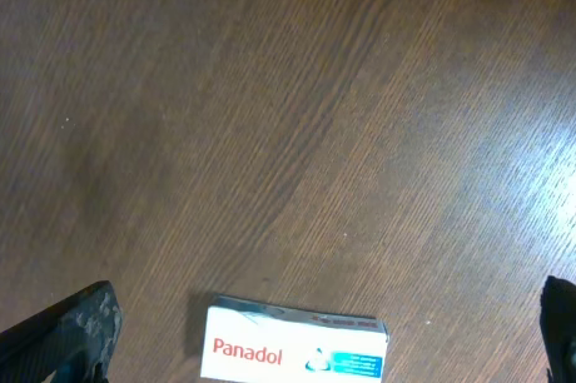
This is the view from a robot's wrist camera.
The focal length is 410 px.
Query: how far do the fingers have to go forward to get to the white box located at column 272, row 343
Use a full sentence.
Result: Projected onto the approach axis, the distance from the fingertips to the white box located at column 272, row 343 comes to 12.0 cm.
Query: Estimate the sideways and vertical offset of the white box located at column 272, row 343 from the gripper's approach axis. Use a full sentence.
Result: It's 2.9 cm left and 15.2 cm down in the gripper's frame.
